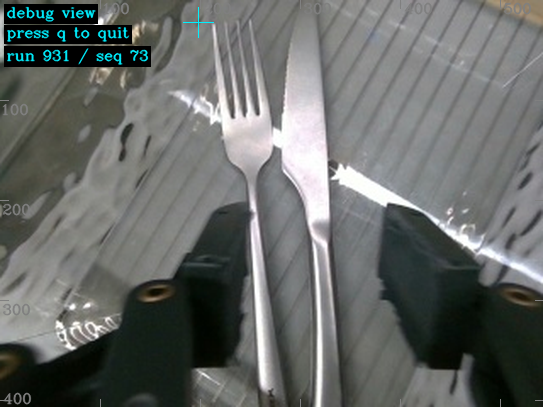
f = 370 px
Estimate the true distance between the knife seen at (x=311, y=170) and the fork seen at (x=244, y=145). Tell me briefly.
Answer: It's about 3.3 cm.
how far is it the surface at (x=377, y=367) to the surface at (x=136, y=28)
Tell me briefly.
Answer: My estimate is 16.0 cm.
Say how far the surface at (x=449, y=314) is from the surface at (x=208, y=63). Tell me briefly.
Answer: Somewhere around 15.6 cm.
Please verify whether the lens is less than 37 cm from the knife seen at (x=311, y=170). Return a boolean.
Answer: True
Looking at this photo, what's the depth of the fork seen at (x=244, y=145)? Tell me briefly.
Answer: Looks like 17.2 cm.
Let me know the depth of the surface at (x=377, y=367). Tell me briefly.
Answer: Maybe 15.5 cm.
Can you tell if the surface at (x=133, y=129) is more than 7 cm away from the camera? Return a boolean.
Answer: True
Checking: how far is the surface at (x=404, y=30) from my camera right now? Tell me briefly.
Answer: 17.9 cm from the camera.
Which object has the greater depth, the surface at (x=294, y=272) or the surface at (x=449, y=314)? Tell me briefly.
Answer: the surface at (x=294, y=272)
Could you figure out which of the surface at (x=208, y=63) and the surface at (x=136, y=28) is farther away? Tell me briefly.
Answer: The surface at (x=208, y=63), it's more distant.
